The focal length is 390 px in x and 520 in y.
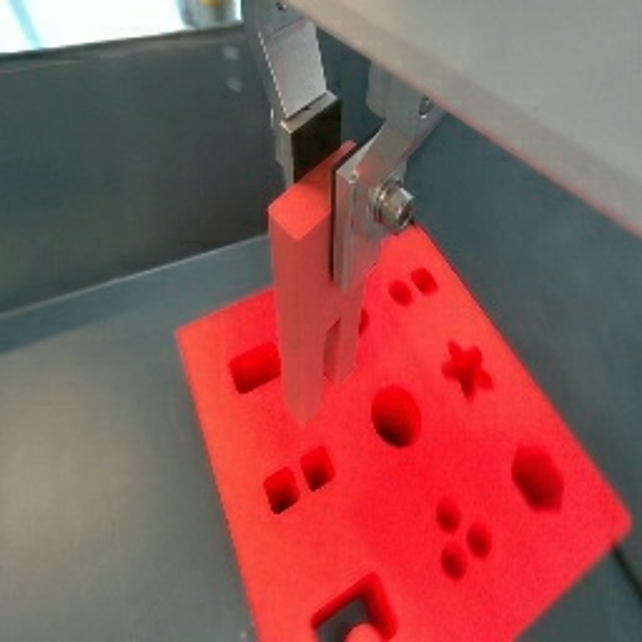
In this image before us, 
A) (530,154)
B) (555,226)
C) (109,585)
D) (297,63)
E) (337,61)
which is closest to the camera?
(530,154)

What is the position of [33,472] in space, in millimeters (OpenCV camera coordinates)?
(-205, 84, 284)

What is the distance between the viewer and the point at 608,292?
0.31 meters

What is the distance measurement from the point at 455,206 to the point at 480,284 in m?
0.07

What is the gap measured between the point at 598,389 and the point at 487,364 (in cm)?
9.1

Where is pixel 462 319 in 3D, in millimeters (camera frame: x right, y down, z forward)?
(121, -1, 316)

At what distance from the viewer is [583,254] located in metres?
0.32

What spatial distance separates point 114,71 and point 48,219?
0.359 ft

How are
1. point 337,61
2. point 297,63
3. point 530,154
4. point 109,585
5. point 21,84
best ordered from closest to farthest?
point 530,154
point 297,63
point 109,585
point 21,84
point 337,61

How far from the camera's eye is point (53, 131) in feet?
0.99

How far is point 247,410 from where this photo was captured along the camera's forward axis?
265 millimetres

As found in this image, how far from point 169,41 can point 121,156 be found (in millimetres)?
82

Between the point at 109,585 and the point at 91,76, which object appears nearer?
the point at 109,585

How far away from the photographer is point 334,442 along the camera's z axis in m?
0.26

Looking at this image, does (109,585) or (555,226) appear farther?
(555,226)

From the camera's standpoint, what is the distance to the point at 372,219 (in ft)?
0.41

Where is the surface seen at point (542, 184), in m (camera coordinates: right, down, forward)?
(0.208, -0.093, 0.352)

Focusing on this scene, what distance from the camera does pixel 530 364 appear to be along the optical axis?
0.34 metres

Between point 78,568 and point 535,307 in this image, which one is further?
point 535,307

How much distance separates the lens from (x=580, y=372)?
31.2 centimetres

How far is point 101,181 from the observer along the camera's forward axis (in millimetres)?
334

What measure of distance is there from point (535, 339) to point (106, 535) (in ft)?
1.17

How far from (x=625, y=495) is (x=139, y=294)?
16.40 inches
